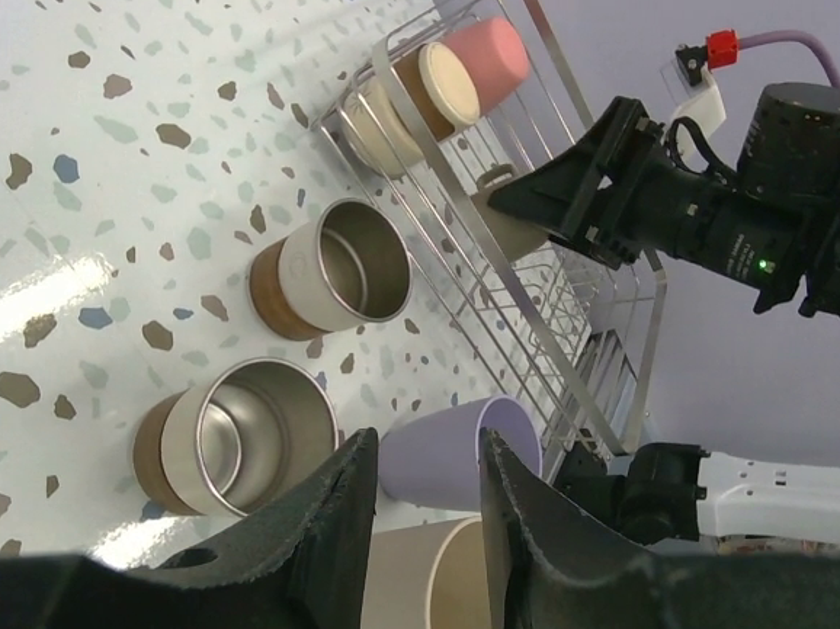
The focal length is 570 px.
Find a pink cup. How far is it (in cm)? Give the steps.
Location: (489, 48)
Edges: (474, 25), (511, 93)
Apparent span = √((511 − 474)² + (93 − 25)²) = 77 px
Actual span ≈ 5.6 cm
Depth = focal length × actual span ÷ apparent span = 570 × 5.6 ÷ 77 = 41.5 cm
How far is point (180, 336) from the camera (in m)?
0.328
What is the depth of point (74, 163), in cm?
30.1
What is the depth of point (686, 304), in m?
0.753
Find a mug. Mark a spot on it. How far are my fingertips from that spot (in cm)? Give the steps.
Where the fingertips would meet: at (429, 433), depth ≈ 14.8 cm
Mug: at (343, 278), depth ≈ 39.8 cm
Ahead = object depth − fingertip depth = 39.8 − 14.8 = 25.0 cm
Right of the fingertips ≈ -7.4 cm
Down from the fingertips ≈ -6.8 cm
Straight-line distance = √(ahead² + right² + down²) = √(25.0² + (-7.4)² + (-6.8)²) = 26.9 cm
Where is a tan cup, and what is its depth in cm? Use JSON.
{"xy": [427, 603], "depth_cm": 26.1}
